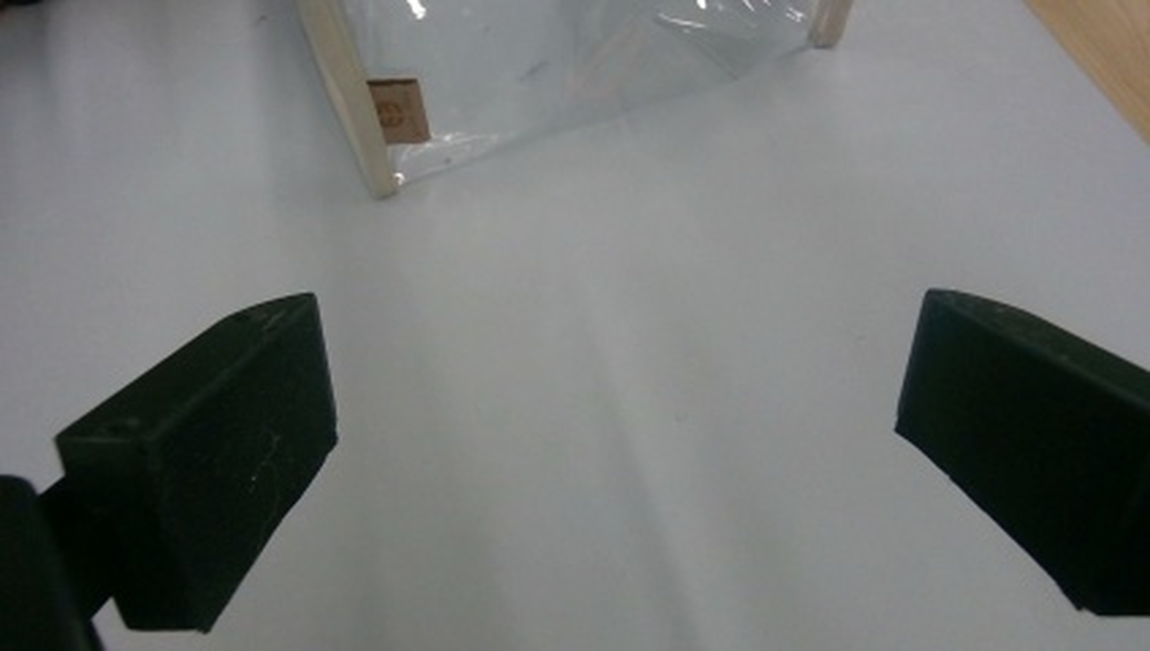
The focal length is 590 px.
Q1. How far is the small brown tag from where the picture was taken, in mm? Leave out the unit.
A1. 216

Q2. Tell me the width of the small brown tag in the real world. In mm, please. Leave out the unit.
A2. 17

